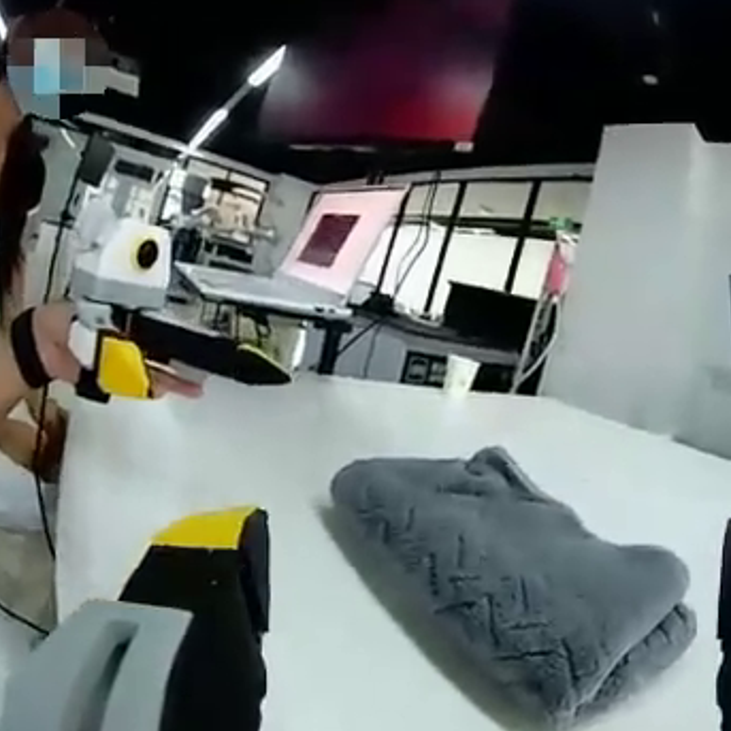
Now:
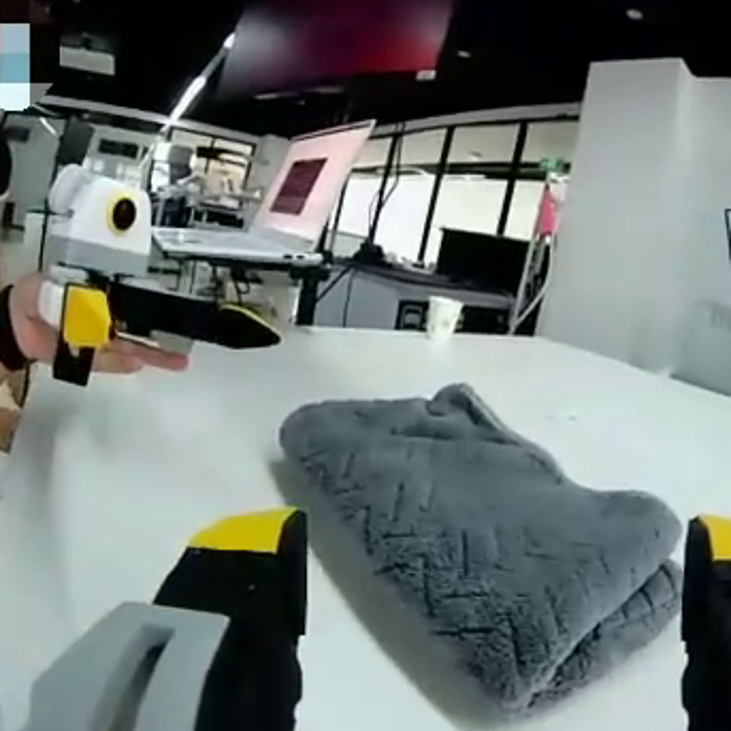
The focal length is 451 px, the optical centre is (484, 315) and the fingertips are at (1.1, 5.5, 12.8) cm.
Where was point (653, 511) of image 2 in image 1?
[667, 562]
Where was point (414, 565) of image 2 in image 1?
[480, 603]
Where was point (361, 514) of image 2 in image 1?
[426, 561]
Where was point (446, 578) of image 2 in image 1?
[509, 613]
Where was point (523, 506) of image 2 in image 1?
[563, 556]
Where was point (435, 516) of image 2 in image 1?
[494, 564]
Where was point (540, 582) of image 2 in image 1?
[587, 615]
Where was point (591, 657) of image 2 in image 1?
[622, 678]
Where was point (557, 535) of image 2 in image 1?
[594, 580]
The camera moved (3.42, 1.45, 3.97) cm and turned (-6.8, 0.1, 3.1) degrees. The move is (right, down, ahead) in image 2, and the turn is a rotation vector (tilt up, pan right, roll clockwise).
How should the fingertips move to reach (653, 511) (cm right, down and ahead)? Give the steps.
Match in image 1: (667, 562)
Lens distortion: too large to triangulate
Depth ≈ 24.3 cm
Right of the camera ≈ 10.3 cm
Down from the camera ≈ 12.0 cm
Offset = (right, down, depth) − fingertips = (10.3, 12.0, 24.3) − (1.1, 5.5, 12.8) = (9.2, 6.5, 11.5) cm
If I closed now, would that point be between the fingertips? no
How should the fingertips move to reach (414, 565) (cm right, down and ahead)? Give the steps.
Match in image 1: (480, 603)
Lens distortion: too large to triangulate
Depth ≈ 16.6 cm
Right of the camera ≈ -2.9 cm
Down from the camera ≈ 10.5 cm
Offset = (right, down, depth) − fingertips = (-2.9, 10.5, 16.6) − (1.1, 5.5, 12.8) = (-4.0, 5.0, 3.8) cm
If I closed now, would that point be between the fingertips? no
